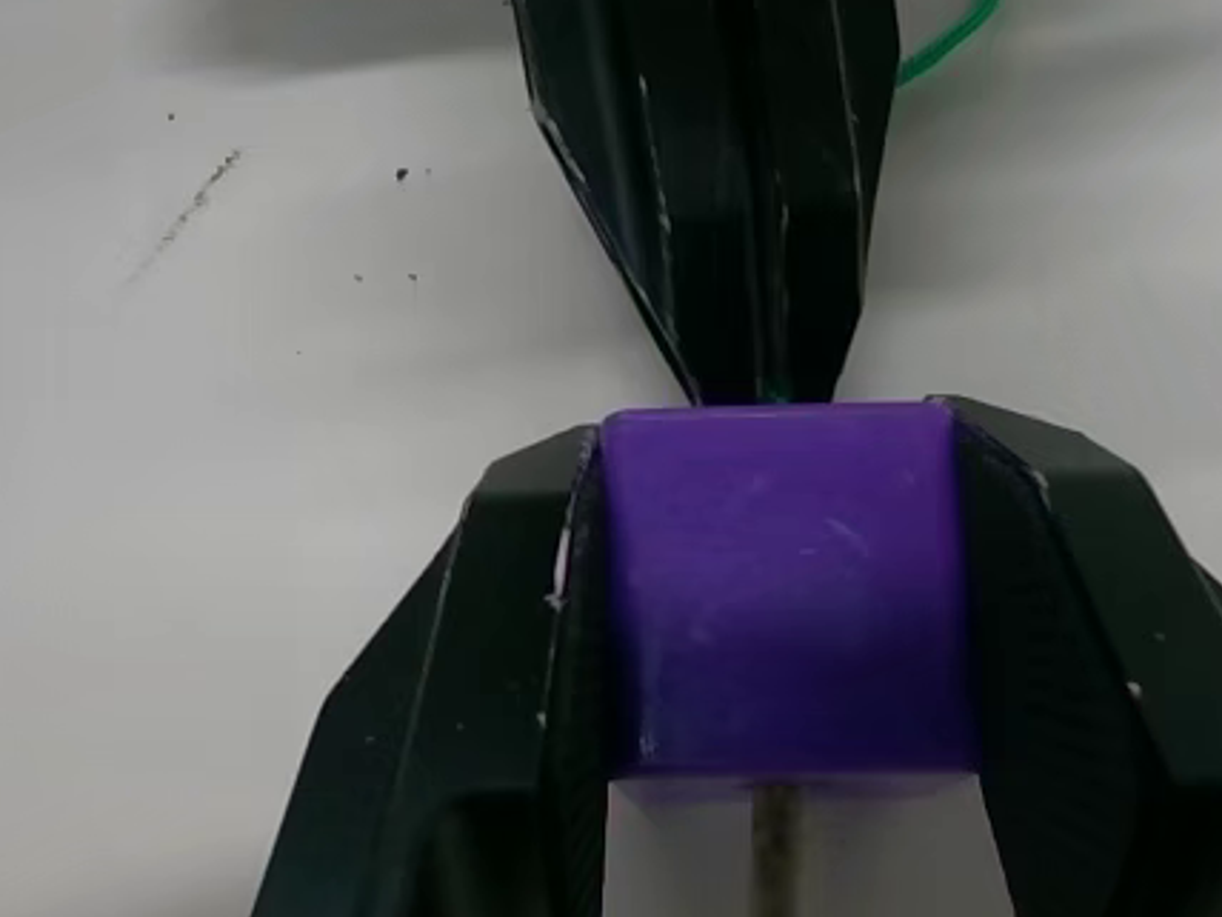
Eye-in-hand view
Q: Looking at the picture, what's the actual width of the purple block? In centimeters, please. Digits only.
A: 2.6
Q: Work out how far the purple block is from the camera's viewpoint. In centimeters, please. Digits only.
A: 8.2
